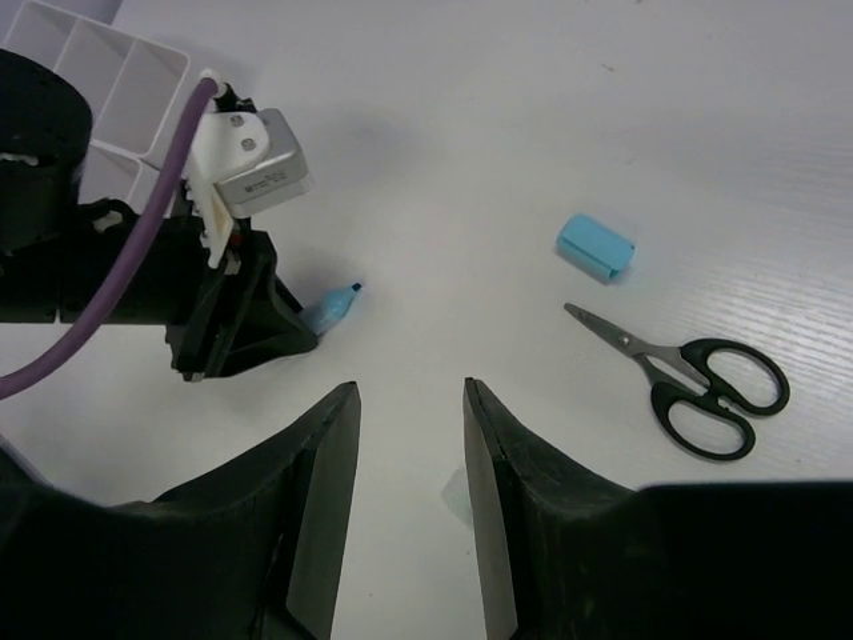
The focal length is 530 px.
- On a round trip from its current spot to the scissors and back, does the gripper's outbound leg head left in the camera view?
1) yes
2) no
- 2) no
- If the light blue cap at 593,247 is the target, which direction of camera turn would worsen the aim, left or right?
1) right
2) left
- 2) left
- Were the scissors exchanged with an item placed at the very middle of the picture, in which direction, right or left, would the scissors be carried?
1) left
2) right
- 1) left
- Suppose the planner mirrors the frame horizontally. Which side, right or left, holds the light blue cap at 593,247?
1) left
2) right
- 1) left
